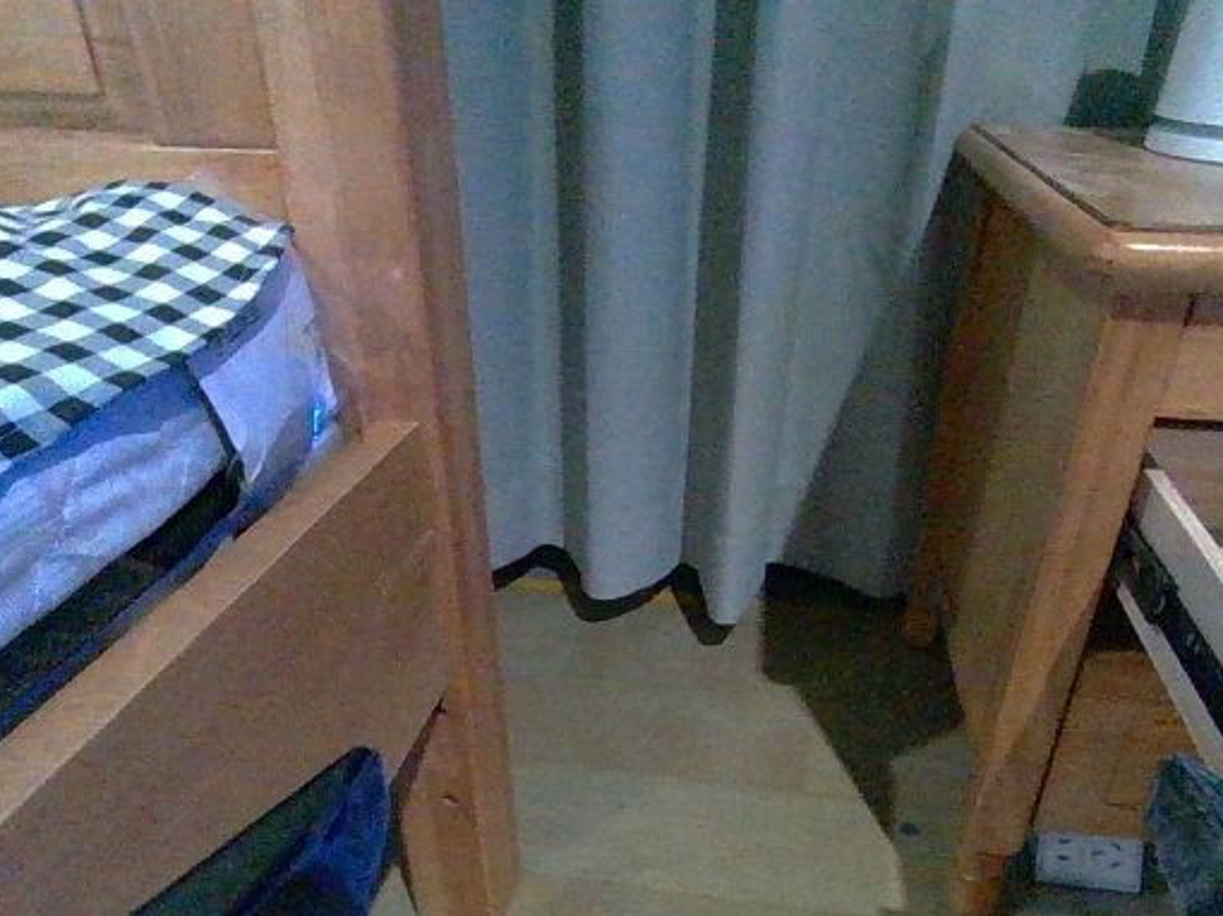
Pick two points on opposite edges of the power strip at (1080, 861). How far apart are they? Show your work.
Actual size ≈ 7.7 cm
Edge pixels: (1037, 858), (1142, 867)
Size in the image = √((1142 - 1037)² + (867 - 858)²) = 105 px
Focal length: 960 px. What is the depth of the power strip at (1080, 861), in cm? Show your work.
Depth = focal length × actual size / size in the image = 960 × 7.7 / 105 = 70.4 cm
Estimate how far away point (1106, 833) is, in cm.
64.8
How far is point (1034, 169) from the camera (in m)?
0.578
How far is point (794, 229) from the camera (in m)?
0.788
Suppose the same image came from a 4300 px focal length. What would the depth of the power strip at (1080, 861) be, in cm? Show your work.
Depth = focal length × actual size / size in the image = 4300 × 7.7 / 105 = 315.3 cm
